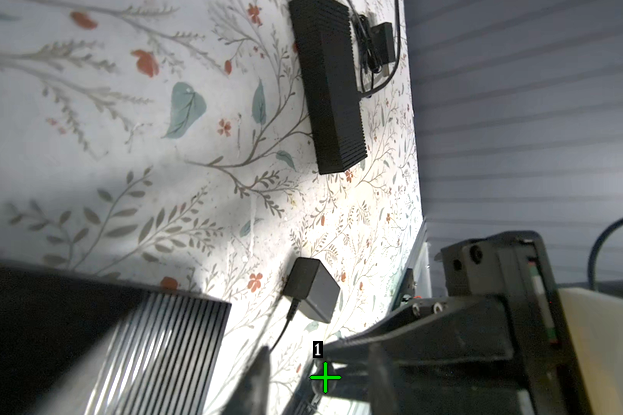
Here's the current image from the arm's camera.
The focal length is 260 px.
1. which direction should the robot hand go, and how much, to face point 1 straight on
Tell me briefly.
Roughly 0.4 centimeters right and 1.8 centimeters down.
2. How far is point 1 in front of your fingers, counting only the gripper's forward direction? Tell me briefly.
Point 1: 0.7 centimeters.
